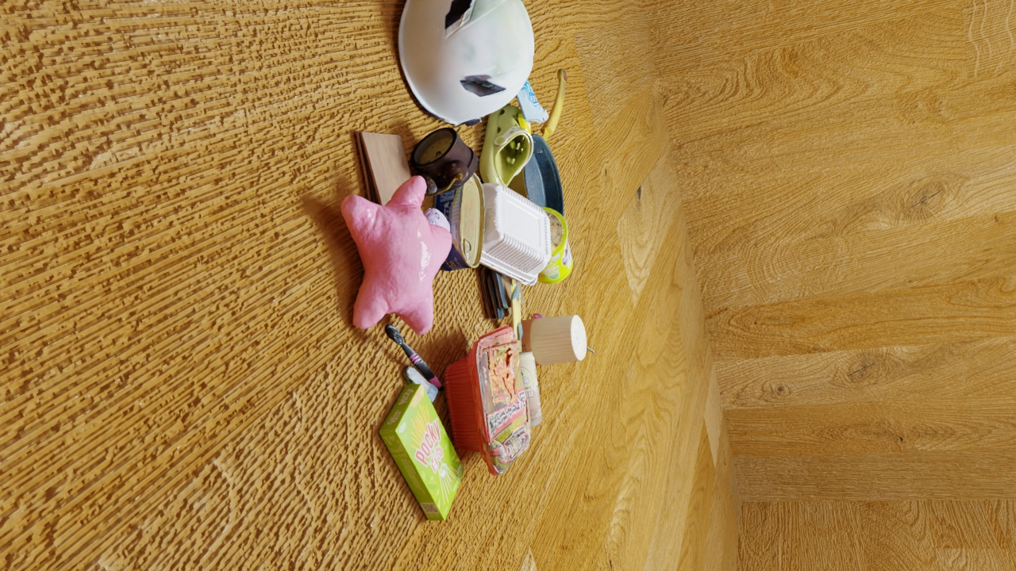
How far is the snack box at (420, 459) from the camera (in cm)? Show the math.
Endpoints: (394, 402), (449, 512)
Real span ≈ 15.3 cm
Apparent span = √((449 − 394)² + (512 − 402)²) = 123 px
Focal length ≈ 730 px
Distance from the camera = focal length × real span / apparent span = 730 × 15.3 / 123 = 90.8 cm
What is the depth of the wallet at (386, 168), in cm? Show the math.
Endpoints: (369, 132), (384, 205)
Real span ≈ 9.4 cm
Apparent span = √((384 − 369)² + (205 − 132)²) = 75 px
Distance from the camera = focal length × real span / apparent span = 730 × 9.4 / 75 = 91.5 cm
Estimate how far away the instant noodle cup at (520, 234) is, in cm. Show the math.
Endpoints: (515, 191), (515, 279)
Real span ≈ 13.9 cm
Apparent span = 279 − 191 = 88 px
Distance from the camera = focal length × real span / apparent span = 730 × 13.9 / 88 = 115.3 cm
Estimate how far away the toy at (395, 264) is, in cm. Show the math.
Endpoints: (417, 176), (417, 334)
Real span ≈ 18.9 cm
Apparent span = 334 − 176 = 158 px
Distance from the camera = focal length × real span / apparent span = 730 × 18.9 / 158 = 87.3 cm
